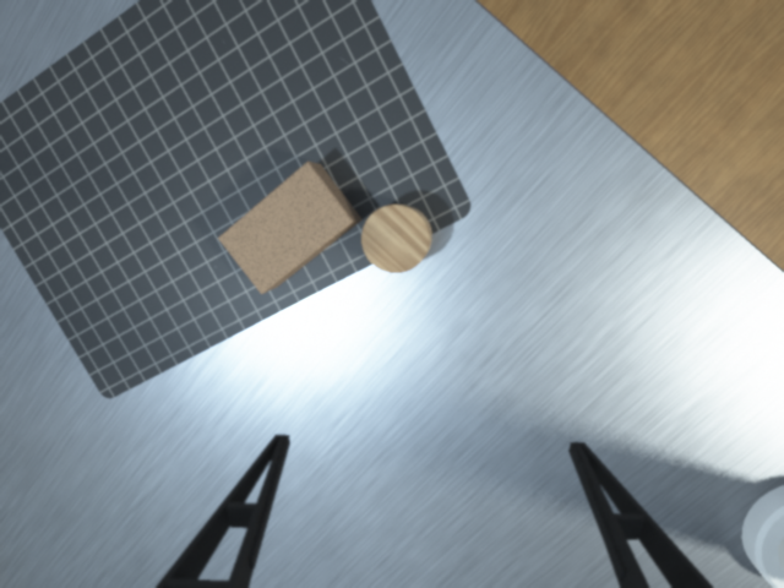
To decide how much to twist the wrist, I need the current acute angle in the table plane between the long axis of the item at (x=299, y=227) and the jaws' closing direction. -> 38 degrees
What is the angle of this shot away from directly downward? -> 14 degrees
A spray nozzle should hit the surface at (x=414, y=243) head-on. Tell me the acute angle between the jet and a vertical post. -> 0 degrees
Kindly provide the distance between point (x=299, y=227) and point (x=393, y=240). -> 7.0 centimeters
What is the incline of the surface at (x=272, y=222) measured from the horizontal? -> 0 degrees
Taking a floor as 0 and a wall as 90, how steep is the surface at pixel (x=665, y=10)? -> 0 degrees
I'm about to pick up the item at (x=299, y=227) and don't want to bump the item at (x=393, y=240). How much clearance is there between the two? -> 0.8 centimeters
